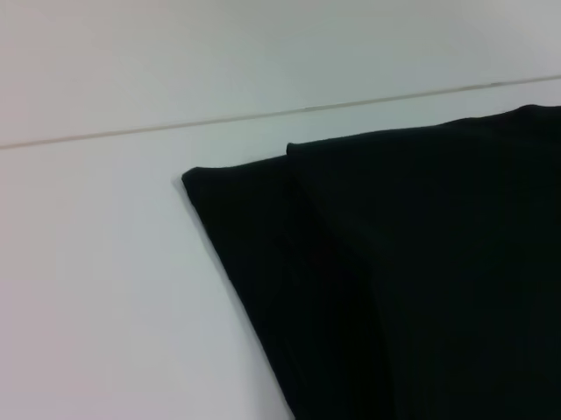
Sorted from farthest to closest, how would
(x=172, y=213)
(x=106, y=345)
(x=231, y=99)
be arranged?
(x=231, y=99)
(x=172, y=213)
(x=106, y=345)

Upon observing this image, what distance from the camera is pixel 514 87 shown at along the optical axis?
44.3 centimetres

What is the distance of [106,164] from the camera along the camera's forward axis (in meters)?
0.303

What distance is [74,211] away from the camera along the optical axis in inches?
10.88

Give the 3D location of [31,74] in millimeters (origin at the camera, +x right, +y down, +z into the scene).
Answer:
(-154, -88, 342)

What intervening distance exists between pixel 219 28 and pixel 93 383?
0.297m

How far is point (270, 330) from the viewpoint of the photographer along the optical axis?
250mm

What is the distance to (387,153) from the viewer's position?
0.345 metres

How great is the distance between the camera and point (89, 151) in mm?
308

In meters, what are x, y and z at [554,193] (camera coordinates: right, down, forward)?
(0.182, -0.013, 0.352)

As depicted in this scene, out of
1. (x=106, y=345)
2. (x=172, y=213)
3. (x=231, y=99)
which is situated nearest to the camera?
(x=106, y=345)

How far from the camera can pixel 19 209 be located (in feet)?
0.888

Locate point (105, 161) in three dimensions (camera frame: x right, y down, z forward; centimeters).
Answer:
(-9.6, -2.9, 30.5)

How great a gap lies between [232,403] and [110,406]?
4.9cm

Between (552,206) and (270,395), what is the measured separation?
229mm

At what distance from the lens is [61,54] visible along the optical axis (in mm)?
362

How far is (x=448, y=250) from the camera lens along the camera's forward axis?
1.002 feet

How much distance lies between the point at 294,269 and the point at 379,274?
4.4 centimetres

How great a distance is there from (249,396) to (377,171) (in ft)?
0.547

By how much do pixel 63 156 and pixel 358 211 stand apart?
0.556ft

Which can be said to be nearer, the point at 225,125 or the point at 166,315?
the point at 166,315

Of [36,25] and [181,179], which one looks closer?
[181,179]

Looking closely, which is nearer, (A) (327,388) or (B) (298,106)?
(A) (327,388)
